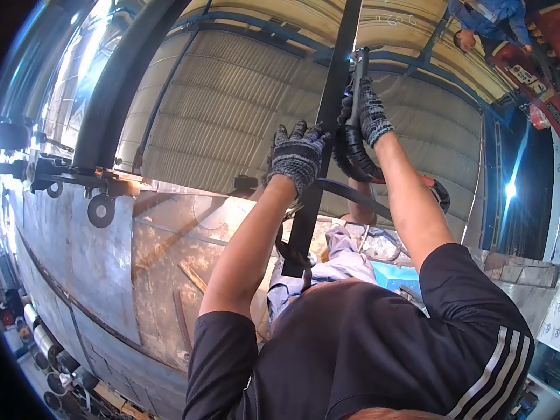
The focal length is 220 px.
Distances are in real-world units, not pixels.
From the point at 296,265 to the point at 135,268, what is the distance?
1750 mm

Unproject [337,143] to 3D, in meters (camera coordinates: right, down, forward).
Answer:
(0.154, -0.184, 0.554)

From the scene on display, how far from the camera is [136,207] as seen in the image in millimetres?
1526

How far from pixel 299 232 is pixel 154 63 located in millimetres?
781

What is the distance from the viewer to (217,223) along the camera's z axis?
4.796 ft

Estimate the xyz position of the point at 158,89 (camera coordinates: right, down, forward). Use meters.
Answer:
(-0.489, -0.453, 0.636)

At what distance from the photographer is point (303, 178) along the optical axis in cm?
40.2

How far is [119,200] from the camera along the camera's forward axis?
1496 millimetres

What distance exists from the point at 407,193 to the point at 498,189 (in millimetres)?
1893

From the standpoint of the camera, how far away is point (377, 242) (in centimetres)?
139.6

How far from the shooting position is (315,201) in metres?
0.498

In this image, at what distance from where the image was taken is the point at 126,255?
153.0cm

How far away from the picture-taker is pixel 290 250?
1.666ft

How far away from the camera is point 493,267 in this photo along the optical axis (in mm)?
1362

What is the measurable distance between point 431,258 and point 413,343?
0.144m

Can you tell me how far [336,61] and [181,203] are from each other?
4.551 ft

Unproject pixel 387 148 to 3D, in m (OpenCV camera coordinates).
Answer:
(0.211, -0.122, 0.375)
